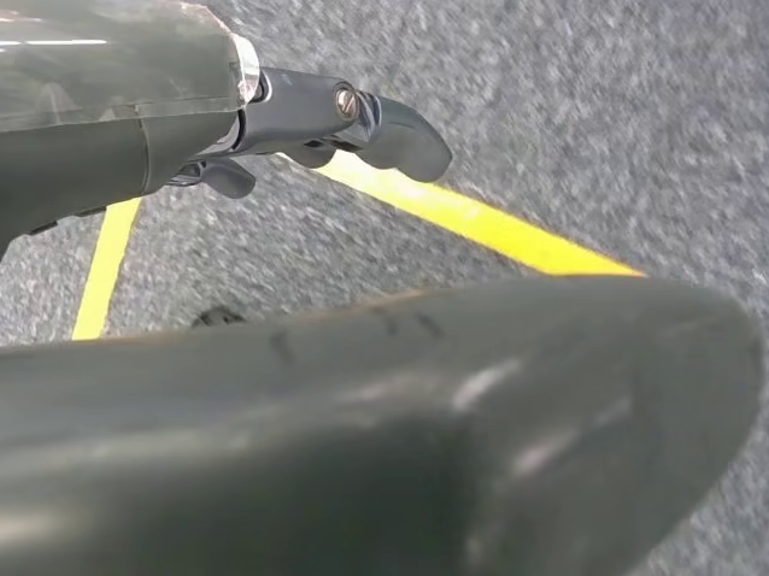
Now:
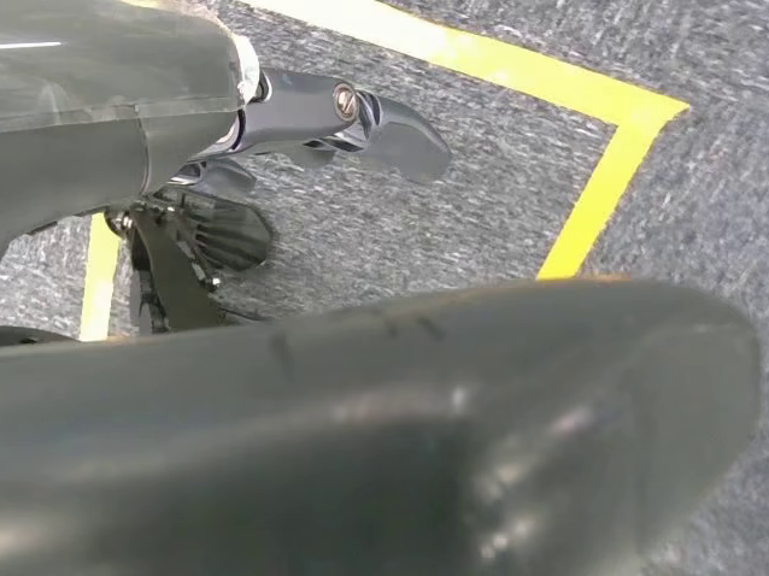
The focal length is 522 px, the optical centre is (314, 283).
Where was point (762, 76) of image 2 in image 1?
out of view
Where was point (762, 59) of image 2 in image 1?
out of view
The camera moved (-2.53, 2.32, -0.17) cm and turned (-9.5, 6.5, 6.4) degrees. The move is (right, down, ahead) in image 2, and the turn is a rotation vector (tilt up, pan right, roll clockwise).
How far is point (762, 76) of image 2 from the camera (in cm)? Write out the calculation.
Same point in image 1: out of view, so can't triangulate
Depth by eye ~ 49.2 cm
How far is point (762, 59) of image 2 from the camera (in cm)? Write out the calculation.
Same point in image 1: out of view, so can't triangulate
Depth by eye ~ 48.7 cm
